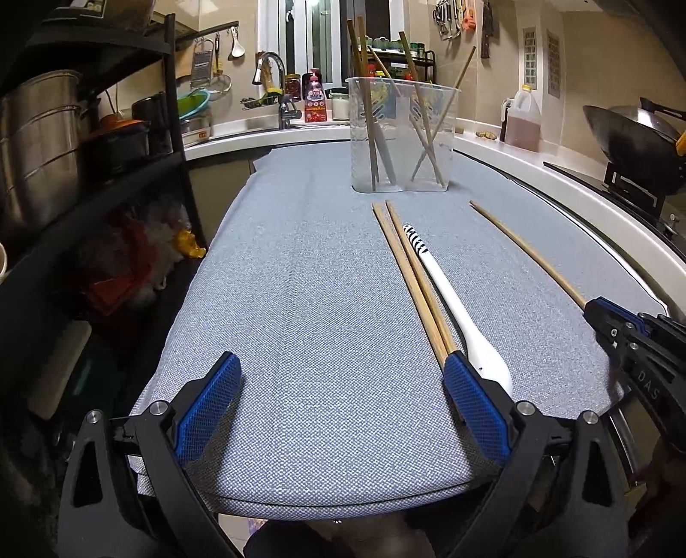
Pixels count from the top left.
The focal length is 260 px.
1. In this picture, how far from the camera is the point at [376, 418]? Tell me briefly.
The point at [376, 418] sits 10.2 centimeters from the camera.
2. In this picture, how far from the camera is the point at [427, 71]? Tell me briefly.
The point at [427, 71] sits 97.6 centimeters from the camera.
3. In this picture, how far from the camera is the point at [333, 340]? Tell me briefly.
The point at [333, 340] sits 13.9 centimeters from the camera.
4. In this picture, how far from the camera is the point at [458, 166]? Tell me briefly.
The point at [458, 166] sits 48.4 centimeters from the camera.
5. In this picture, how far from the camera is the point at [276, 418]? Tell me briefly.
The point at [276, 418] sits 10.1 centimeters from the camera.
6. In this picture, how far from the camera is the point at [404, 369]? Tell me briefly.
The point at [404, 369] sits 12.3 centimeters from the camera.
